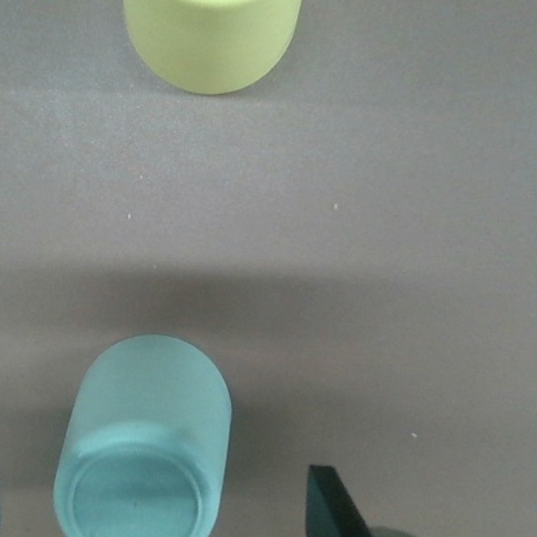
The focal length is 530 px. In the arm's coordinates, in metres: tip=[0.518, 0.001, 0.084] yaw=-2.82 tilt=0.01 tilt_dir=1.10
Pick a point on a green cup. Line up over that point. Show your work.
Green cup: pixel (144, 476)
Where the gripper would land: (159, 466)
Gap right in the image ≈ -0.005 m
Gap up in the image ≈ -0.003 m
Image right, in the arm's axes = (cos(yaw), sin(yaw)) = (cos(-2.82), sin(-2.82)) = (-0.949, -0.316)
Image up, in the arm's axes = (-sin(yaw), cos(yaw)) = (0.316, -0.949)
Move = gap right × image right + gap up × image up = -0.005 × (-0.949, -0.316) + (-0.003) × (0.316, -0.949) = (0.004, 0.004) m
Goal = tip + move = (0.518, 0.001) + (0.004, 0.004) = (0.522, 0.005) m
Distance to move = √(0.004² + 0.004²) = 0.006 m
Already lined up (within 0.02 m)? 0.006 < 0.02, so yes
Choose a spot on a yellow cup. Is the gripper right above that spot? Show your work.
Yellow cup: pixel (214, 21)
Where the gripper would land: (159, 466)
Gap right in the image ≈ 0.019 m
Gap up in the image ≈ 0.142 m
Image right, in the arm's axes = (cos(yaw), sin(yaw)) = (cos(-2.82), sin(-2.82)) = (-0.949, -0.316)
Image up, in the arm's axes = (-sin(yaw), cos(yaw)) = (0.316, -0.949)
Move = gap right × image right + gap up × image up = 0.019 × (-0.949, -0.316) + 0.142 × (0.316, -0.949) = (0.027, -0.141) m
Goal = tip + move = (0.518, 0.001) + (0.027, -0.141) = (0.545, -0.140) m
Distance to move = √(0.027² + (-0.141)²) = 0.144 m
Lined up (within 0.02 m)? 0.144 ≥ 0.02, so no
